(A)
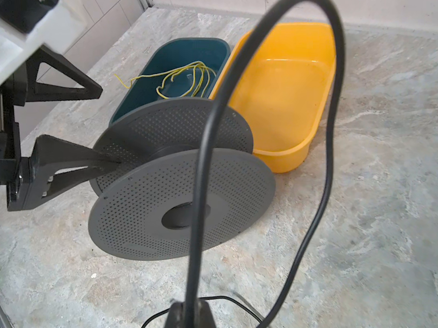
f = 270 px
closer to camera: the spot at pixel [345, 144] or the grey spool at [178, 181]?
the grey spool at [178, 181]
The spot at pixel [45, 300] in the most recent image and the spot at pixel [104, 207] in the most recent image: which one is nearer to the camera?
the spot at pixel [104, 207] in the most recent image
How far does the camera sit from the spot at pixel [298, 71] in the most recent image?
about 48.5 centimeters
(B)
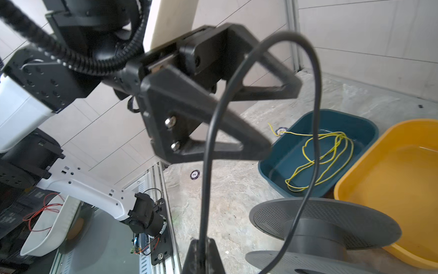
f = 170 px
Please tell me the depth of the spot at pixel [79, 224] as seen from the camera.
about 66.3 centimeters
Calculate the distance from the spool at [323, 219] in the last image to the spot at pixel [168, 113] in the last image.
about 25.7 centimeters
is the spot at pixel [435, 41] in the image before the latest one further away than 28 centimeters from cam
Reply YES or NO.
YES
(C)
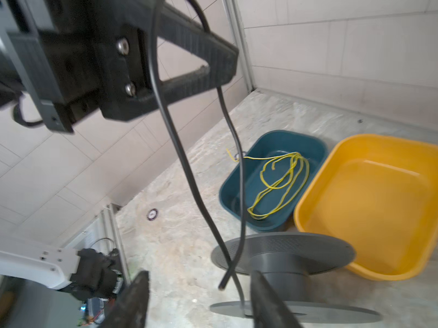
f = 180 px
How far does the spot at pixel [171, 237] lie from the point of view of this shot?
about 49.1 centimeters
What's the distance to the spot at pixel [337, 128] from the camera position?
about 52.2 centimeters
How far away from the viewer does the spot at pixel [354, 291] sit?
about 31.4 centimeters
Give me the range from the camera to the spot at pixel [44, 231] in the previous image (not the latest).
about 61.1 centimeters
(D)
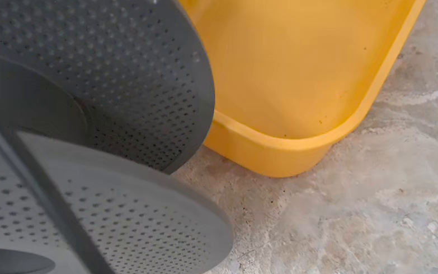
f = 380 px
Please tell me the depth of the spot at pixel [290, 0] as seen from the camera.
about 33.1 centimeters
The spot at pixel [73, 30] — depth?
about 12.5 centimeters
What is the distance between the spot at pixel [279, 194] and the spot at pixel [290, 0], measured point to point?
about 15.4 centimeters
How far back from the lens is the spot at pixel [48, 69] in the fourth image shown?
about 13.2 centimeters
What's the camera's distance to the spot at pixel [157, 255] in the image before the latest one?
about 47.2 centimeters
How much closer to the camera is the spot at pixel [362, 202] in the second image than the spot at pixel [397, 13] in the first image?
13.1 centimeters
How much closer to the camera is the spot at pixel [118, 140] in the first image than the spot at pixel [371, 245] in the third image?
8.7 centimeters
